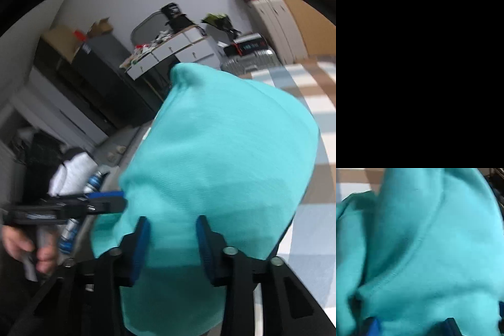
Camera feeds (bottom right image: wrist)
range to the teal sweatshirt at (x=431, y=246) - 125 millimetres
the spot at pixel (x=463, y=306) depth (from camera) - 120 millimetres
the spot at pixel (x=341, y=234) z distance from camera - 135 millimetres
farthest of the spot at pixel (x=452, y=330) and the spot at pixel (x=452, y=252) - The spot at pixel (x=452, y=252)
